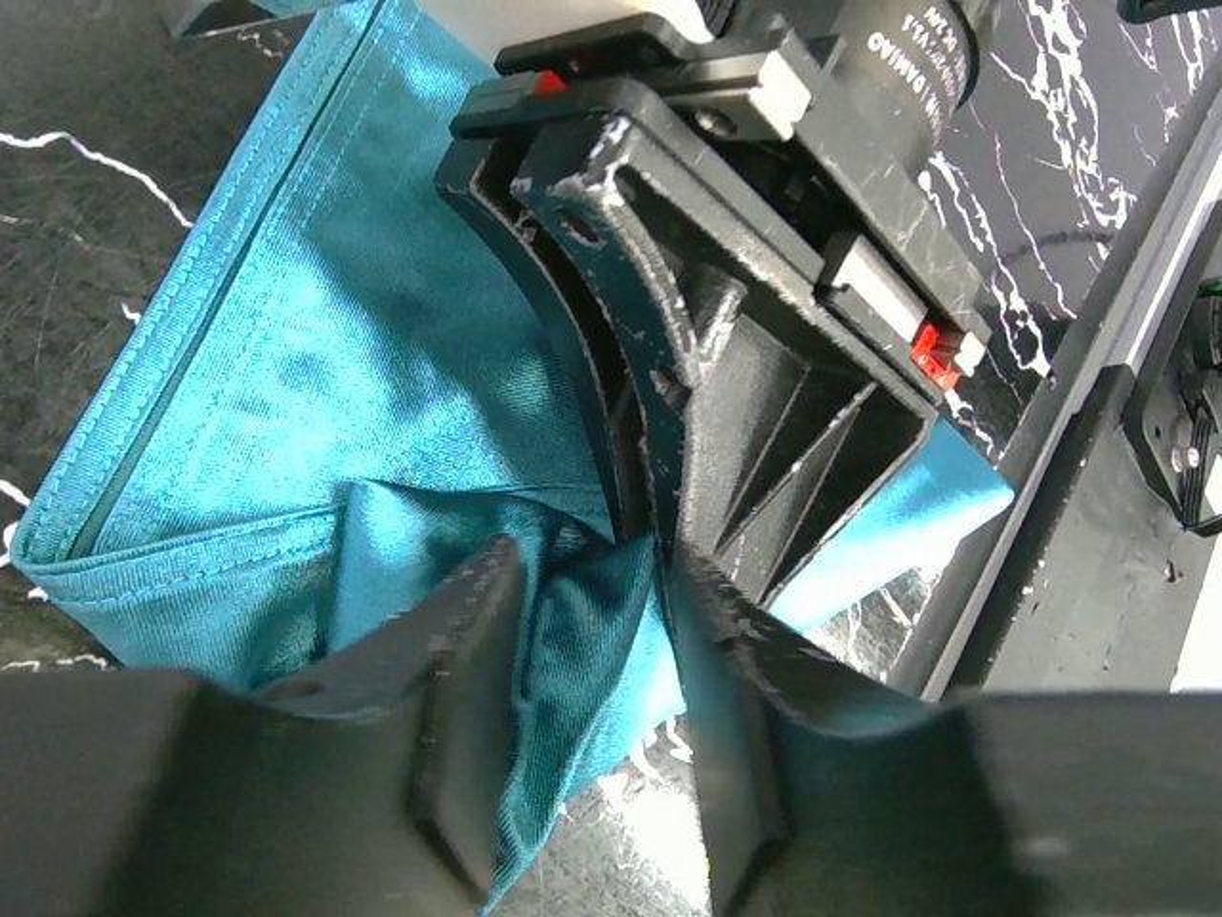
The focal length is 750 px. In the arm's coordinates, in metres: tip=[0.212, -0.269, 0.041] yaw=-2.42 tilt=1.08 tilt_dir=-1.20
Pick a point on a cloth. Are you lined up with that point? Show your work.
Cloth: pixel (333, 405)
Spot straight below the gripper: (550, 560)
Offset right in the picture ≈ -0.047 m
Offset up in the picture ≈ 0.032 m
Picture right, in the arm's axes = (cos(yaw), sin(yaw)) = (cos(-2.42), sin(-2.42)) = (-0.751, -0.661)
Picture up, in the arm's axes = (-sin(yaw), cos(yaw)) = (0.661, -0.751)
Move = offset right × picture right + offset up × picture up = -0.047 × (-0.751, -0.661) + 0.032 × (0.661, -0.751) = (0.056, 0.007) m
Goal = tip + move = (0.212, -0.269) + (0.056, 0.007) = (0.268, -0.262) m
Length of the move = √(0.056² + 0.007²) = 0.056 m
Lined up (within 0.02 m)? 0.056 ≥ 0.02, so no
